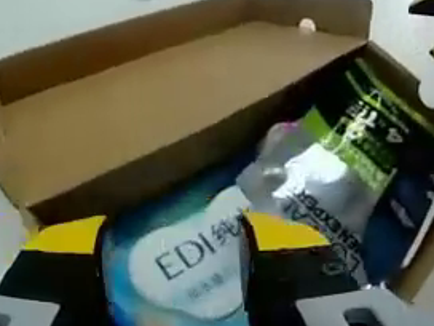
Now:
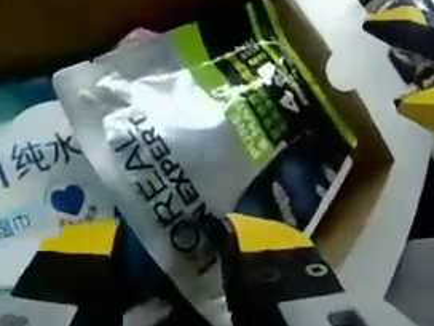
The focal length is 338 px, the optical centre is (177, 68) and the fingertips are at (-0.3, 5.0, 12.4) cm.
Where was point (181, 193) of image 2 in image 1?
[329, 226]
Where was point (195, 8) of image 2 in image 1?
[309, 93]
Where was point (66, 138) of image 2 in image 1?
[245, 209]
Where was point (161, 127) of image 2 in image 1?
[309, 187]
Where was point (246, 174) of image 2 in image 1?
[371, 201]
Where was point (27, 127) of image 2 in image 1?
[218, 210]
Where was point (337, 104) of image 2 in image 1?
out of view
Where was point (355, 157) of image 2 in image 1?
out of view
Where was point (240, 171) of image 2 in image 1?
[366, 201]
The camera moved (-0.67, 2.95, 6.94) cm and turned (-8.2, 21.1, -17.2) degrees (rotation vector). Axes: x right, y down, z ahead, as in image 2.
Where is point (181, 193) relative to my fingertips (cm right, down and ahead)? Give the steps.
In image 1: (329, 226)
Lens distortion: too large to triangulate
Depth ≈ 12.1 cm
Right of the camera ≈ 0.1 cm
Down from the camera ≈ 4.7 cm
From the fingertips = (right, down, depth) − fingertips = (0.1, 4.7, 12.1) − (-0.3, 5.0, 12.4) = (0.4, -0.3, -0.3) cm
Would closing now pinch that exact spot? yes
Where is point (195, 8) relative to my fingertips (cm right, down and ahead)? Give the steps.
In image 1: (309, 93)
Lens distortion: too large to triangulate
Depth ≈ 19.1 cm
Right of the camera = (x − centre x) × depth / focal length = (195 − 177) × 19.1 / 338 = 1.0 cm
Down from the camera = (y − centre y) × depth / focal length = (8 − 68) × 19.1 / 338 = -3.4 cm
From the fingertips = (right, down, depth) − fingertips = (1.0, -3.4, 19.1) − (-0.3, 5.0, 12.4) = (1.3, -8.4, 6.7) cm
Would closing now pinch that exact spot? no
